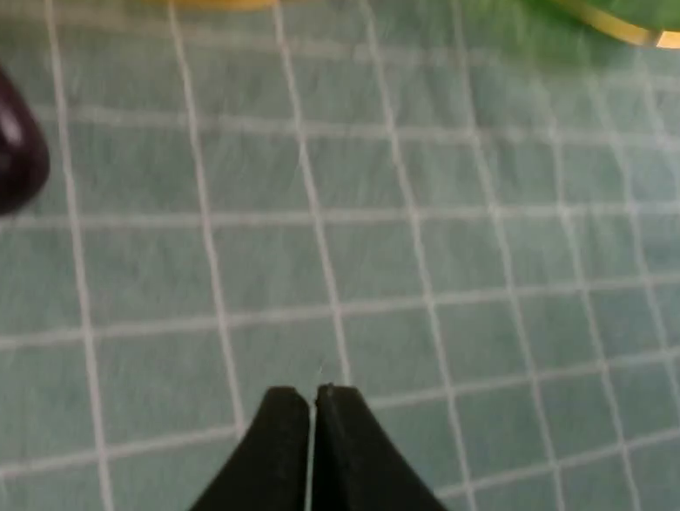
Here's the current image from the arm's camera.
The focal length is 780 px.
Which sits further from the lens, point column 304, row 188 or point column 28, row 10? Point column 304, row 188 is further.
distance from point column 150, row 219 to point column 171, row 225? They're about 0.3 in apart.
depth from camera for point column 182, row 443 The depth is 10.0 in.
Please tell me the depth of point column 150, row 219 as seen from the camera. It's roughly 10.5 in from the lens.
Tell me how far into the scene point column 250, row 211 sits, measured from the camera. Approximately 11.4 in.
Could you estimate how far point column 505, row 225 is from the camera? About 14.2 in from the camera.
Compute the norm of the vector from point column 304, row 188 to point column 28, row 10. That's roughly 4.6 in.
